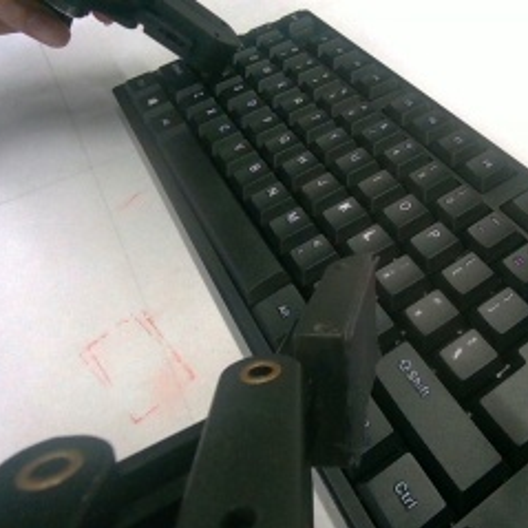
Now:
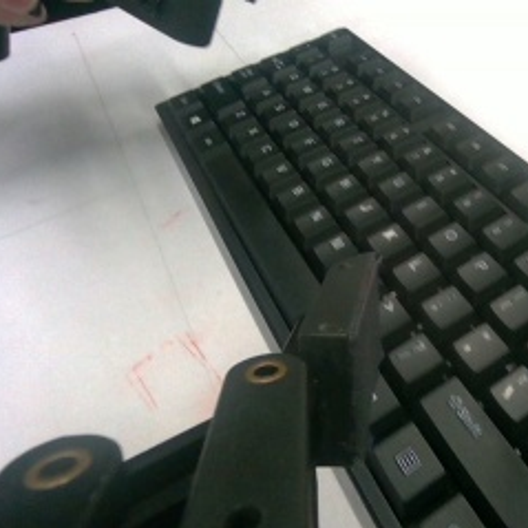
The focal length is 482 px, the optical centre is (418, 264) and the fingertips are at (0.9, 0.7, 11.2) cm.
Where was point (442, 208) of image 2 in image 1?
[398, 181]
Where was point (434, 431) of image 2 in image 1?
[385, 396]
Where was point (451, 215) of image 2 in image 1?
[407, 187]
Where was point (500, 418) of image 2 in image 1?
[448, 378]
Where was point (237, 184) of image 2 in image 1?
[194, 163]
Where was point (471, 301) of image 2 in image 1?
[423, 268]
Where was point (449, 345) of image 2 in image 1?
[400, 311]
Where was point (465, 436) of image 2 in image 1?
[412, 394]
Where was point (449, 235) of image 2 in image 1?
[403, 205]
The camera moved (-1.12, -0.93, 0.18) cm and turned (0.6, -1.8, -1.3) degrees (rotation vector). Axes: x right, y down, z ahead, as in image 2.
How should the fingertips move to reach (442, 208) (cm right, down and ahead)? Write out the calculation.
Match in image 1: (398, 181)
Lens distortion: small
Without the rotation = (398, 181) rotated by (-0.6, 1.8, 1.3) degrees = (415, 186)
Disparity in x = 415 - 442 = -27 px
Pixels from centre = 415 - 418 = -3 px
Depth = (focal length * move right - pixels from centre * move ahead) / disparity = (482 * (-1.12) - (-3) * 0.18) / (-27) = (-539.84 - (-0.54)) / (-27) = -539.3 / (-27) = 20.0 cm
Right of the camera = (x - centre x) * depth / focal length = (442 - 418) * 20.0 / 482 = 1.0 cm
Down from the camera = (y - centre y) * depth / focal length = (208 - 264) * 20.0 / 482 = -2.3 cm
Offset = (right, down, depth) - fingertips = (1.0, -2.3, 20.0) - (0.9, 0.7, 11.2) = (0.1, -3.0, 8.8) cm
Between the fingers? no
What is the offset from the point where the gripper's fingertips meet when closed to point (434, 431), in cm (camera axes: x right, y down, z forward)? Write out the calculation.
Match in image 1: (385, 396)
Lens distortion: small
Without the rotation = (385, 396) rotated by (-0.6, 1.8, 1.3) degrees = (397, 401)
Disparity in x = 397 - 434 = -37 px
Pixels from centre = 397 - 418 = -21 px
Depth = (focal length * move right - pixels from centre * move ahead) / disparity = (482 * (-1.12) - (-21) * 0.18) / (-37) = (-539.84 - (-3.78)) / (-37) = -536.06 / (-37) = 14.5 cm
Right of the camera = (x - centre x) * depth / focal length = (434 - 418) * 14.5 / 482 = 0.5 cm
Down from the camera = (y - centre y) * depth / focal length = (431 - 264) * 14.5 / 482 = 5.0 cm
Offset = (right, down, depth) - fingertips = (0.5, 5.0, 14.5) - (0.9, 0.7, 11.2) = (-0.4, 4.3, 3.3) cm
Between the fingers? no
